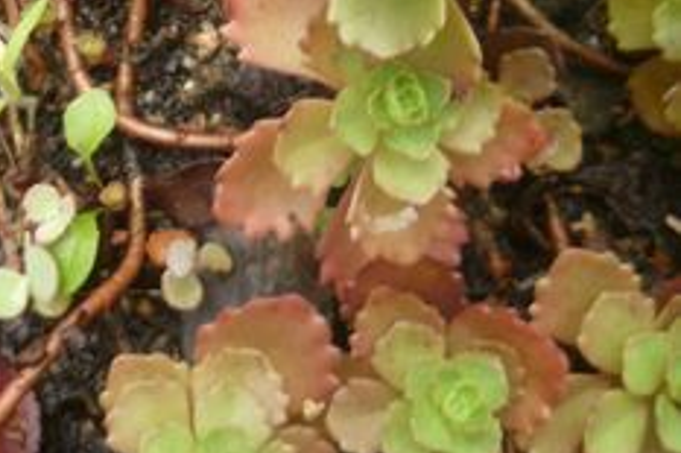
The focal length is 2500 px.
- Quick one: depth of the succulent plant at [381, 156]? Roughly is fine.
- Looks like 12 inches.
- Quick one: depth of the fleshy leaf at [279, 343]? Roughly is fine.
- The camera is 13 inches from the fleshy leaf at [279, 343].
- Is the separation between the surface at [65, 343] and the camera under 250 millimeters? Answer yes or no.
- no
